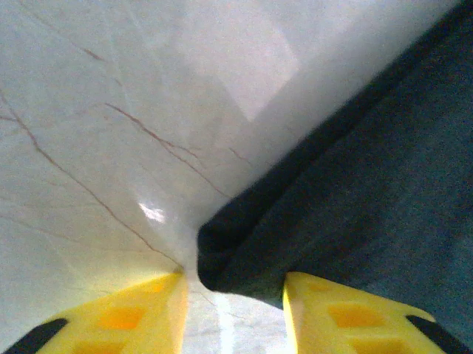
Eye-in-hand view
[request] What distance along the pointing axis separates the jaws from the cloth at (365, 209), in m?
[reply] About 0.009 metres, forward only.
